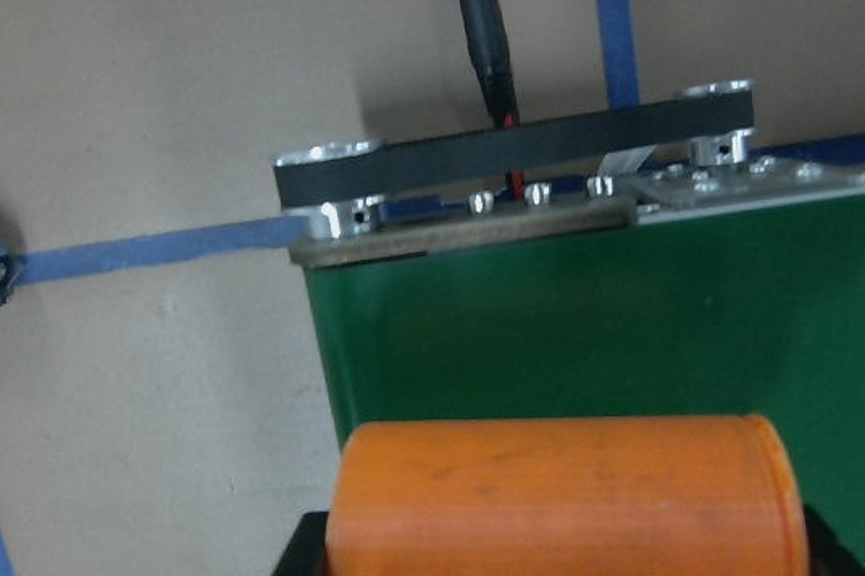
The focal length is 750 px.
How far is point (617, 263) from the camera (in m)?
0.174
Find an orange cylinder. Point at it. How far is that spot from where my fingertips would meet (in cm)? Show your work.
Where the fingertips would meet: at (551, 529), depth ≈ 16.0 cm
Orange cylinder: at (652, 528), depth ≈ 13.3 cm
Forward = object depth - fingertip depth = 13.3 - 16.0 = -2.7 cm
Right of the fingertips ≈ 1.6 cm
Down from the fingertips ≈ -1.0 cm
Straight-line distance = sqrt(forward^2 + right^2 + down^2) = sqrt((-2.7)^2 + 1.6^2 + (-1.0)^2) = 3.3 cm
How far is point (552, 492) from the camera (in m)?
0.137
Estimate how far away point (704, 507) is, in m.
0.133
